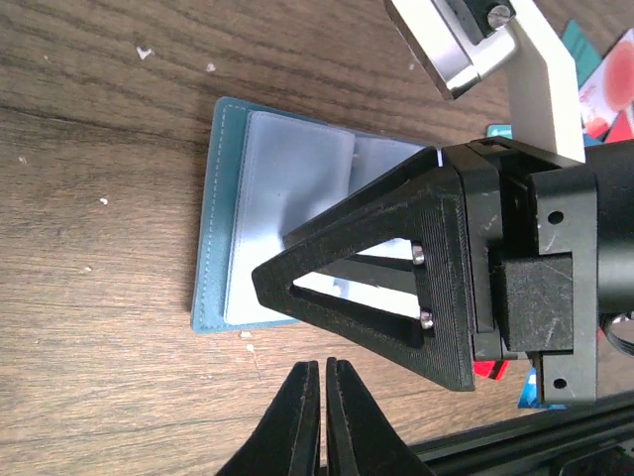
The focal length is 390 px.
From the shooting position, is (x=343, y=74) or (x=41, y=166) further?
(x=343, y=74)

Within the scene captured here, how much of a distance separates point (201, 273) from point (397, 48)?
158 millimetres

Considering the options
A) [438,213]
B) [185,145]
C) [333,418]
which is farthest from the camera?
[185,145]

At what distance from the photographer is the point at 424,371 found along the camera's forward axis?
0.121 metres

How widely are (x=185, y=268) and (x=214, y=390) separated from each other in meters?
0.067

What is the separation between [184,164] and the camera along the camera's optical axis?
17.2 centimetres

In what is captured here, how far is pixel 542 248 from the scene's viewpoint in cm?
9.1

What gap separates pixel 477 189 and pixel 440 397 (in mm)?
234

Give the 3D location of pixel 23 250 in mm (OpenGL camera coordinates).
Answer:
(-116, -3, -150)

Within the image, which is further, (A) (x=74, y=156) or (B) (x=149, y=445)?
(B) (x=149, y=445)

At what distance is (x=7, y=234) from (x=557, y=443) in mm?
465

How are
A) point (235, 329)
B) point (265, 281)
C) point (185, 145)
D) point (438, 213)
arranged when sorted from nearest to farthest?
point (438, 213) → point (265, 281) → point (185, 145) → point (235, 329)

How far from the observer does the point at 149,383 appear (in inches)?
7.20

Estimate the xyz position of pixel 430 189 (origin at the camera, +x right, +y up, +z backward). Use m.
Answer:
(0.028, 0.013, -0.101)

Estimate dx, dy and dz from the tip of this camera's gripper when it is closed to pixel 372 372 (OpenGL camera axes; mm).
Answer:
(33, -49, -154)

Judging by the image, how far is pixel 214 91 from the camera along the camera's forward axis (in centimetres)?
17.2

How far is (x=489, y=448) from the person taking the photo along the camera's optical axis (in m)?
0.334

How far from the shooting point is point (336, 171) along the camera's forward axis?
0.620 ft

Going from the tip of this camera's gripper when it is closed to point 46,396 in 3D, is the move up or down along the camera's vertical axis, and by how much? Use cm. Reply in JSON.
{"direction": "down", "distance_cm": 3.1}

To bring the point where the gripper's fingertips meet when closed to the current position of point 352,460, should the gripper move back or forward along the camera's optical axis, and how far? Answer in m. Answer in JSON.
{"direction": "back", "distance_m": 0.042}

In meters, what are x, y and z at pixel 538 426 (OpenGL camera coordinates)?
(0.206, -0.175, -0.363)

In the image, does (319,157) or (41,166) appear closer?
(41,166)

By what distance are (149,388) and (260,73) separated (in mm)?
157

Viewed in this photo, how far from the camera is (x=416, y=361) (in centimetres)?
12.2

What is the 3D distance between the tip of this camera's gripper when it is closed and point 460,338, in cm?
4.3

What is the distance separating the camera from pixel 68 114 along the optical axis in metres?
0.148

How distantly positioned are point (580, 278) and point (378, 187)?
0.087 meters
